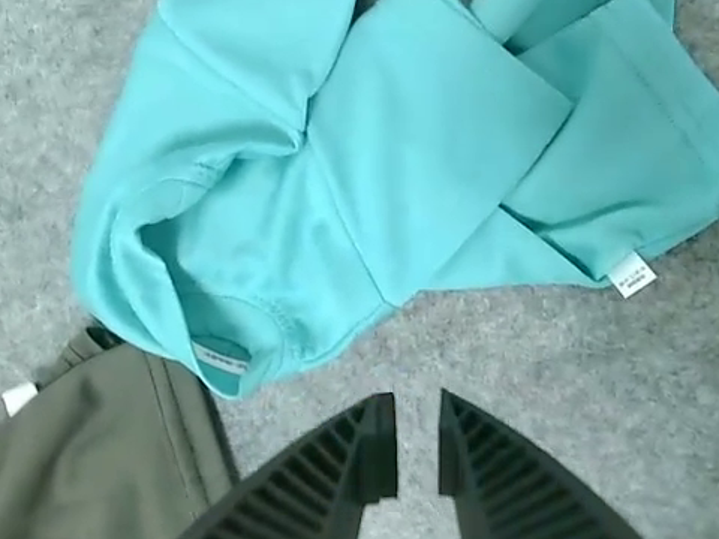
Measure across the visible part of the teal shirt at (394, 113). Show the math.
Actual span ≈ 24.0 cm
Endpoints: (79, 208), (673, 30)
Apparent span = √((673 − 79)² + (208 − 30)²) = 620 px
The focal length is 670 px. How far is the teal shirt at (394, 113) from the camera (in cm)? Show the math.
Depth = focal length × actual span / apparent span = 670 × 24.0 / 620 = 25.9 cm
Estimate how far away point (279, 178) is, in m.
0.266
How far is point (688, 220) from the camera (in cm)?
24.6
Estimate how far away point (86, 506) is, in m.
0.295
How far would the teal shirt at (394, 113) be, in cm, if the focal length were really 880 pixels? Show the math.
Depth = focal length × actual span / apparent span = 880 × 24.0 / 620 = 34.1 cm
